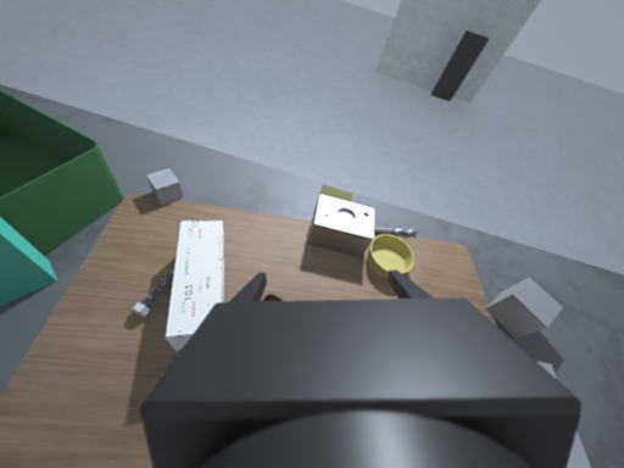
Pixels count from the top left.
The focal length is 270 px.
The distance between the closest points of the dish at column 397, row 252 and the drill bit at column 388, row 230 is 1.8 centimeters.
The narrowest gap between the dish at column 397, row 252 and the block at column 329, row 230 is 0.5 centimeters.
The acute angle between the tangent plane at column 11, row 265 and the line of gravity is 0 degrees.
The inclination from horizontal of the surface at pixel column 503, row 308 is 90 degrees.
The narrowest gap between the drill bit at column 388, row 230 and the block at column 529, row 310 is 12.0 centimeters.
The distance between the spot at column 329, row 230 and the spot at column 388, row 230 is 10.2 centimeters.
